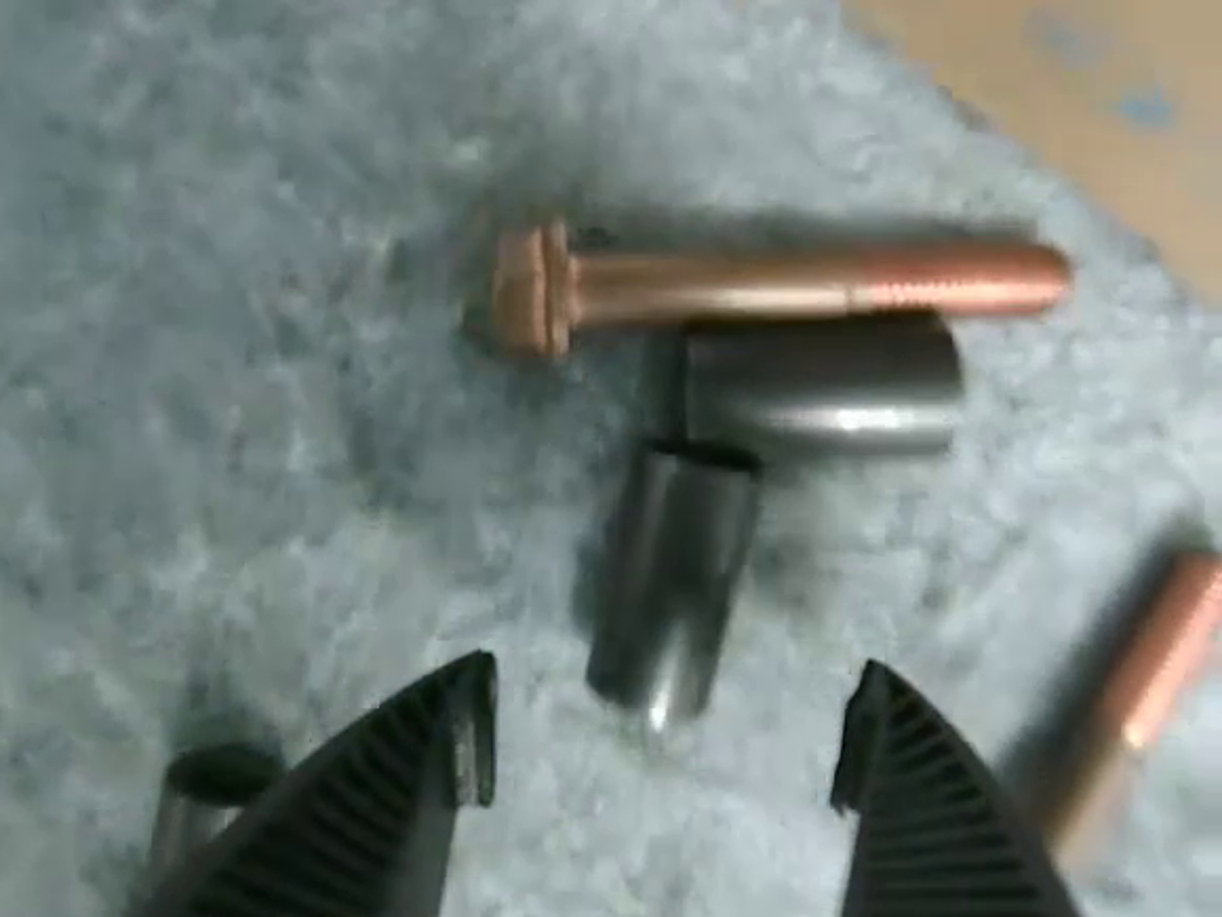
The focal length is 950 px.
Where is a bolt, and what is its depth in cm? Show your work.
Position in the image: (780, 281)
Opposite edges: (491, 286), (1051, 307)
Apparent size = √((1051 - 491)² + (307 - 286)²) = 560 px
Real size ≈ 7.3 cm
Depth = focal length · real size / apparent size = 950 · 7.3 / 560 = 12.4 cm
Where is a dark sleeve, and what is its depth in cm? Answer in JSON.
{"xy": [675, 572], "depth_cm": 12.4}
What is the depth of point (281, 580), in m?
0.140
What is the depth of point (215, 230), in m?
0.132
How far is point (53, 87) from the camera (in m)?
0.130
